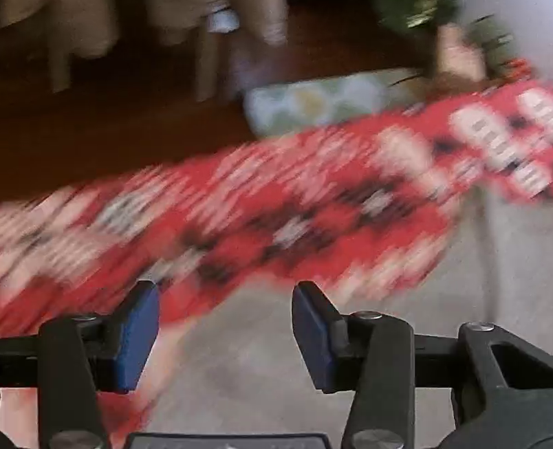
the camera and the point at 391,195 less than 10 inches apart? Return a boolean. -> False
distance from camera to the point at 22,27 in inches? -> Along the camera's viewing axis, the point at 22,27 is 41.9 inches out.
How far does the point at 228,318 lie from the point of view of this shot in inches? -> From the viewpoint of this photo, the point at 228,318 is 11.3 inches away.
